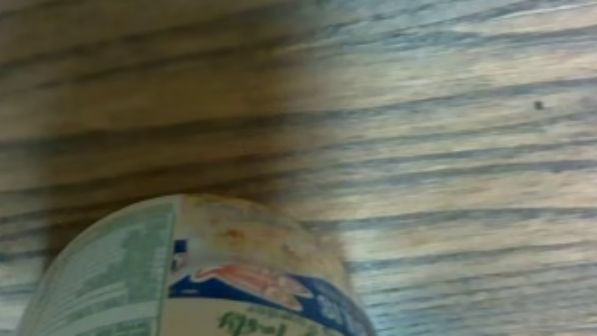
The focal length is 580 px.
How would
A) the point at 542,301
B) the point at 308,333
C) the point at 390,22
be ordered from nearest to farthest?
the point at 308,333 → the point at 390,22 → the point at 542,301

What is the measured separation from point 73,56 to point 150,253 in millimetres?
41

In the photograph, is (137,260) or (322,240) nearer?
(137,260)

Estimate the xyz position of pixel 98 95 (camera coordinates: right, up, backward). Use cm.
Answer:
(-3.6, 1.3, -10.2)

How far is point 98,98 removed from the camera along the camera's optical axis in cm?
10.2

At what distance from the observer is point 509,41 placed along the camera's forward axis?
11.1 cm

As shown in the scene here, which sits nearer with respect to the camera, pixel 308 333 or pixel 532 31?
pixel 308 333

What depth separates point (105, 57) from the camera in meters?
0.100

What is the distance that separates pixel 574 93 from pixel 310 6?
0.053 m

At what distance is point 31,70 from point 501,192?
0.306 feet

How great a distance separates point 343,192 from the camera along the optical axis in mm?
115

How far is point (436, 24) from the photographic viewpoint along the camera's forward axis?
10.8 cm

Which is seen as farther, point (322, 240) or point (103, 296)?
point (322, 240)

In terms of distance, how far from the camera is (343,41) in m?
0.106

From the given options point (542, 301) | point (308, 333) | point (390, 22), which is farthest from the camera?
point (542, 301)

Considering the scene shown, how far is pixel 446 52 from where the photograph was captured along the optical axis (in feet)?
0.359

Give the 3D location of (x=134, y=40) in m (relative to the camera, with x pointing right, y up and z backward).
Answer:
(-0.029, 0.023, -0.100)

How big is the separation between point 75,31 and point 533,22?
8.2 centimetres

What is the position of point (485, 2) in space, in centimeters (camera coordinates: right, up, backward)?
(3.3, 2.9, -10.8)

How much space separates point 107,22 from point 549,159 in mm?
88

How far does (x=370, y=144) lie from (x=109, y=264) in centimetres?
5.5

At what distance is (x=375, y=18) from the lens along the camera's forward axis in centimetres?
10.5

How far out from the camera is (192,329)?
0.214 feet
